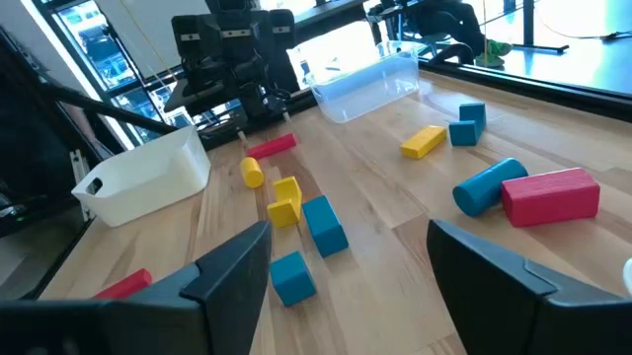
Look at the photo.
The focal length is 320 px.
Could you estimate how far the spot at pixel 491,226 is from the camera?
283 mm.

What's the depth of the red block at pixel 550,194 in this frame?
253 mm.

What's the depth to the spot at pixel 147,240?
466 mm.

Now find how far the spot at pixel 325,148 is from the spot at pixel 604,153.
350 mm.

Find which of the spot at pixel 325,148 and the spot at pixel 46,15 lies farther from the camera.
The spot at pixel 46,15.

